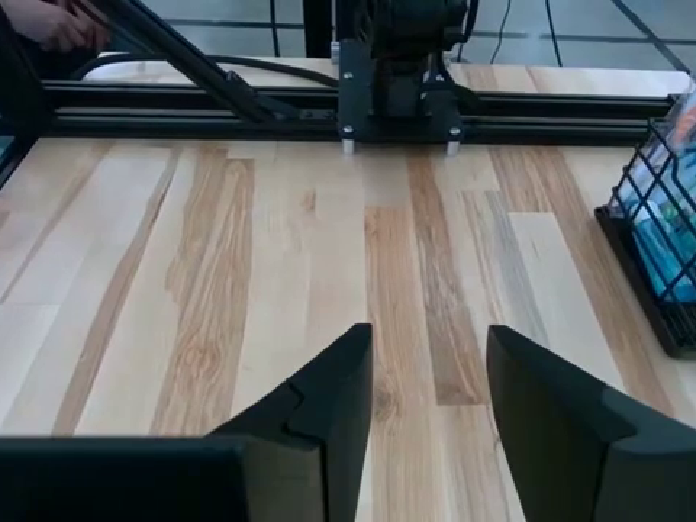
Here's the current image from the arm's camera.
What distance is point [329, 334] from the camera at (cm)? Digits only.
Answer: 33.8
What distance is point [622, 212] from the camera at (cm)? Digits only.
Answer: 38.3
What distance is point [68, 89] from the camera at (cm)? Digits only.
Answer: 50.6
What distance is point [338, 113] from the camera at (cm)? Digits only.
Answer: 47.9
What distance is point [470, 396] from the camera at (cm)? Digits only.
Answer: 30.4
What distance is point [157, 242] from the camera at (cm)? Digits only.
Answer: 39.5
